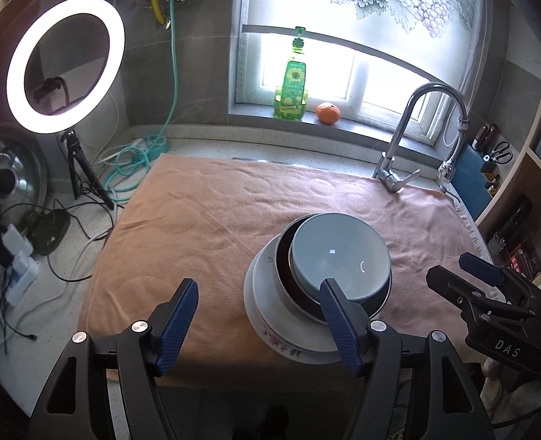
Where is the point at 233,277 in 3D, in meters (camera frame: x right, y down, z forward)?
(-0.054, 0.085, 0.319)

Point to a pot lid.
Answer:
(2, 184)

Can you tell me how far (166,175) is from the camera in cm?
45.6

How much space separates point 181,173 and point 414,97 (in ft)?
1.848

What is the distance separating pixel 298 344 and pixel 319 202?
11.63 inches

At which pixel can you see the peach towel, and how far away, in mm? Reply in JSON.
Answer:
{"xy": [205, 236], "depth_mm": 363}

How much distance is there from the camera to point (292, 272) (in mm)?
210

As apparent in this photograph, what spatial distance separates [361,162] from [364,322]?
2.227ft

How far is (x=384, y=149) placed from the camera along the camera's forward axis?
64.1 centimetres

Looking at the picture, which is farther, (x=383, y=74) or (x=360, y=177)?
(x=383, y=74)

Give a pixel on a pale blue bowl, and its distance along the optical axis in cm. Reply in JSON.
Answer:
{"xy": [339, 260], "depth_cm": 22.5}

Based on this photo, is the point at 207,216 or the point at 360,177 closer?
the point at 207,216

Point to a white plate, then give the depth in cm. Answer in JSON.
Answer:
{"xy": [250, 302], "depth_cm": 26.7}

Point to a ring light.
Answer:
[65, 64]

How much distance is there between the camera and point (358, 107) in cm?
66.6

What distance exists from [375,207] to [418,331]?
0.284 m

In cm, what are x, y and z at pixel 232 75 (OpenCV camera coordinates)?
(-10.6, -42.4, 54.9)

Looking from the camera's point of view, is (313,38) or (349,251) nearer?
(349,251)

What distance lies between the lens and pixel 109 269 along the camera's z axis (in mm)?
288

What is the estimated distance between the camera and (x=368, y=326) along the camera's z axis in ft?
0.244

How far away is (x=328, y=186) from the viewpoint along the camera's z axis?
1.612ft

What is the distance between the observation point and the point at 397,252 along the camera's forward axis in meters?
0.387
